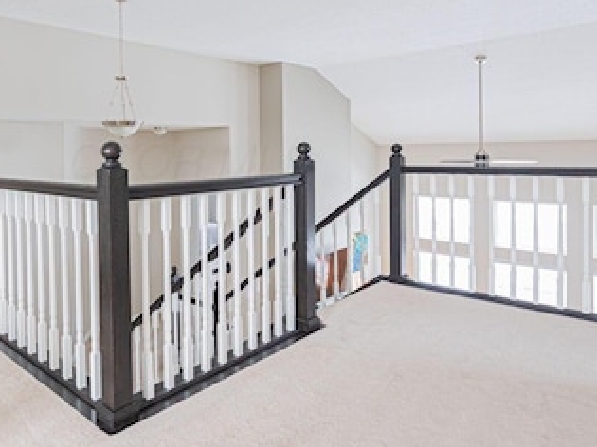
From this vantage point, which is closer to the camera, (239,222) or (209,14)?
(239,222)

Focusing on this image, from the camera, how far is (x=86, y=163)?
6079 millimetres

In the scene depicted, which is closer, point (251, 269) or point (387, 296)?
point (251, 269)

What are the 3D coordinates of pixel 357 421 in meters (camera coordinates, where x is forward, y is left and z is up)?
(2.10, -0.19, -0.74)

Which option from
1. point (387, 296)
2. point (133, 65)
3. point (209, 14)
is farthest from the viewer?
point (133, 65)

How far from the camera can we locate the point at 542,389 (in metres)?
2.48

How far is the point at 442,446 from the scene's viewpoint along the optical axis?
1995 mm

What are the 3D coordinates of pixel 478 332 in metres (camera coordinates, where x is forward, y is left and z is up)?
(3.13, -0.94, -0.57)

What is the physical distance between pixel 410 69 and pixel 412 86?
52 centimetres

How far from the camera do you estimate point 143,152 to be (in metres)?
7.27

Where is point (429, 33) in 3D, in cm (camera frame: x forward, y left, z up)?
(546, -133, 207)

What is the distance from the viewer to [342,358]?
2666 millimetres

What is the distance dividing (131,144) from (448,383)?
599 cm

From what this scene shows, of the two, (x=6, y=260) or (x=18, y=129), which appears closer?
(x=6, y=260)

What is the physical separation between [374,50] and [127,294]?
207 inches

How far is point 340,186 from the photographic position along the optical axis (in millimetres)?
8228

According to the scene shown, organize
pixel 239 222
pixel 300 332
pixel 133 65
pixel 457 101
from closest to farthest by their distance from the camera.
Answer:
pixel 239 222, pixel 300 332, pixel 133 65, pixel 457 101

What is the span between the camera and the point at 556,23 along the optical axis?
5457 mm

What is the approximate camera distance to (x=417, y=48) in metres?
6.13

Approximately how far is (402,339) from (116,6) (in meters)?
3.46

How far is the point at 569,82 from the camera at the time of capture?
22.6 feet

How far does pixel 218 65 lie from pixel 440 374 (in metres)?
5.07

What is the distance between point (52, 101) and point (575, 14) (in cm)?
517
